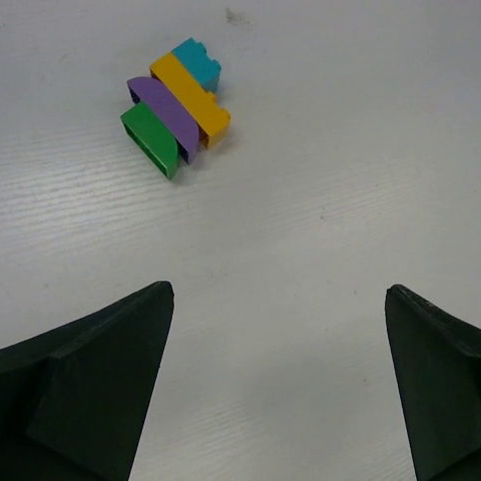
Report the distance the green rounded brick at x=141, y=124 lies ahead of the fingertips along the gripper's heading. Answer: Looks like 14.7 centimeters.
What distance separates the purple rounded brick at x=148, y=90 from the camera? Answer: I'd say 26.5 centimeters.
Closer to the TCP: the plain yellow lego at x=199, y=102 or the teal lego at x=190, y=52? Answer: The plain yellow lego is nearest.
